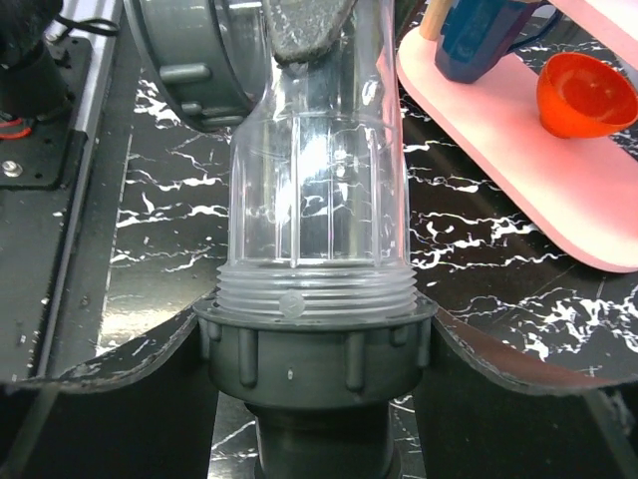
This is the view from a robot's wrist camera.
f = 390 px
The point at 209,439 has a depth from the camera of 12 cm.
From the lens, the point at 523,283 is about 40 cm away.
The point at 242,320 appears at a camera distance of 9 cm.
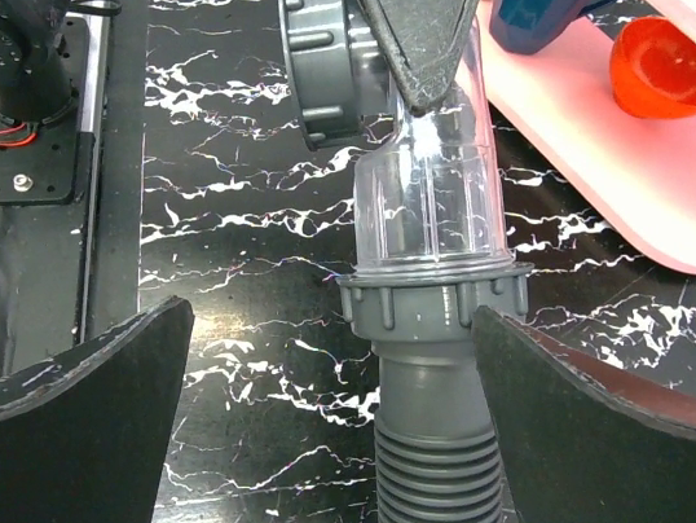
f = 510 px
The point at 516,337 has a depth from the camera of 11 cm.
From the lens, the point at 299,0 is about 16 cm away.
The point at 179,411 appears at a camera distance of 36 cm.
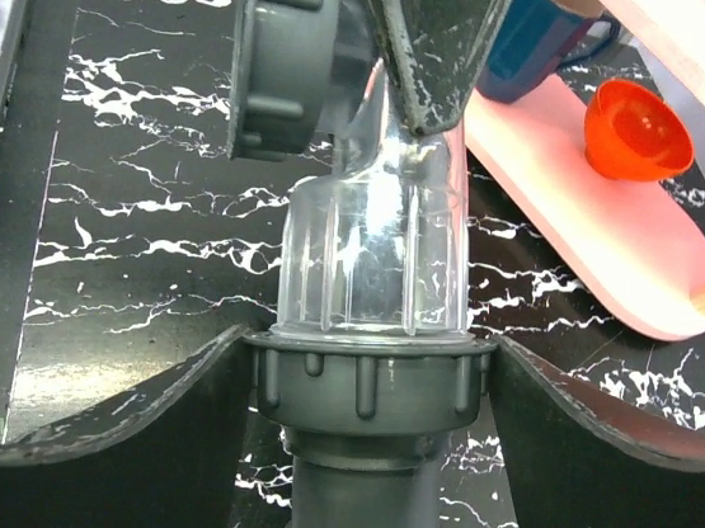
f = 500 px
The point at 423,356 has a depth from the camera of 11 cm.
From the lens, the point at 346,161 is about 13 cm away.
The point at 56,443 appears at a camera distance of 8 cm.
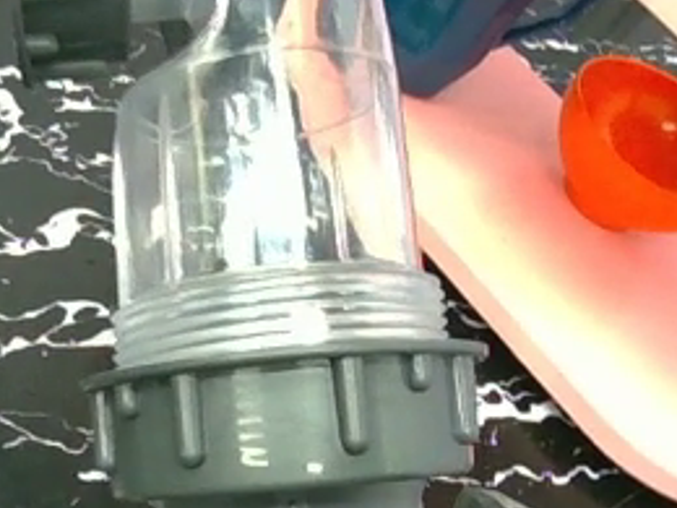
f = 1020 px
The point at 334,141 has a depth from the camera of 16 cm.
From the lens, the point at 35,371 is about 41 cm away.
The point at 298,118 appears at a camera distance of 16 cm.
